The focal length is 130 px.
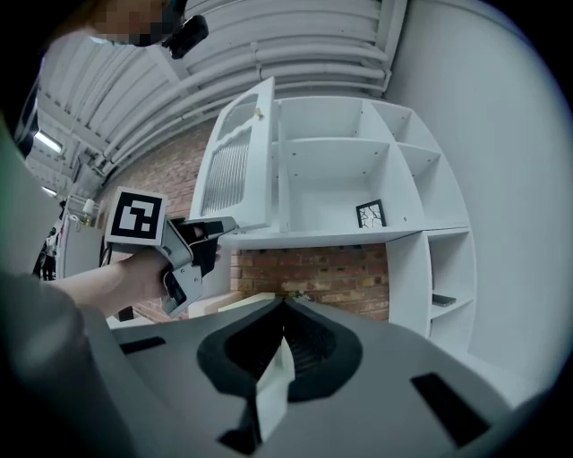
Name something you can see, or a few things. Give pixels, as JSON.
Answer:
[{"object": "door", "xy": [235, 171]}]

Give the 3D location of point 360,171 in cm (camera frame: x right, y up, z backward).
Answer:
(33.3, 26.5, -53.7)

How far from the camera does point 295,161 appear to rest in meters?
0.49

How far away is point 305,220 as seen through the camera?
22.71 inches

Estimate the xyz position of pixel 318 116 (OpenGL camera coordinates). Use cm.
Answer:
(16.0, 57.3, -55.5)

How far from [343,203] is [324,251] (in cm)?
23.5

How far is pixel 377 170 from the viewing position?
18.74 inches

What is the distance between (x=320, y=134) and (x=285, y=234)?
0.68 metres

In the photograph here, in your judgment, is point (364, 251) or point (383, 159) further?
point (364, 251)

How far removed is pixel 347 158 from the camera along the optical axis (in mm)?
466

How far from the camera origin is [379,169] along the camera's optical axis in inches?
18.22

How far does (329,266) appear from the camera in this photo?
0.58 metres

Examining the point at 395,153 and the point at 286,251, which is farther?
the point at 286,251

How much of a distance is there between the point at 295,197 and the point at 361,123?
1.700 ft

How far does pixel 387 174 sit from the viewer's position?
42.0cm

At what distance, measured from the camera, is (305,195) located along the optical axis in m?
0.60

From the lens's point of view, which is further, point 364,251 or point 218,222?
point 364,251

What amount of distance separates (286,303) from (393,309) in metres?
0.59
